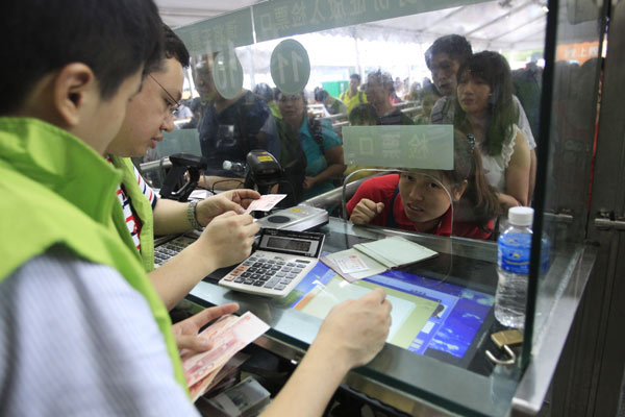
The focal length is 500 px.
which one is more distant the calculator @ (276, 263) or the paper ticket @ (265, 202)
the paper ticket
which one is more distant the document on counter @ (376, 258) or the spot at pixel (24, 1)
the document on counter @ (376, 258)
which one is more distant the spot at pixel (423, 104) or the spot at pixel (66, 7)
the spot at pixel (423, 104)
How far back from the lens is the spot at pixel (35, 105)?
0.414 m
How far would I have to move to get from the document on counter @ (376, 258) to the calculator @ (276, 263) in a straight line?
0.172 m
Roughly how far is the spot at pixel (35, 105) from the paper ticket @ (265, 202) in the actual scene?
0.546 m
